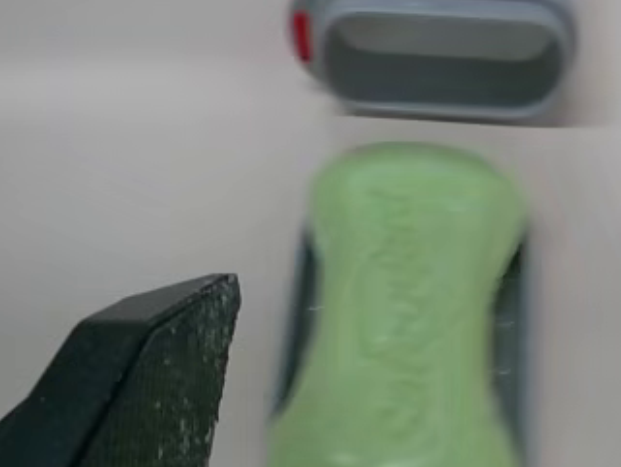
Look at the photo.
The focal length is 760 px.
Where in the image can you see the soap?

(397, 351)

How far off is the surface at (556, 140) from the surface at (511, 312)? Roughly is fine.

Approximately 0.05 metres

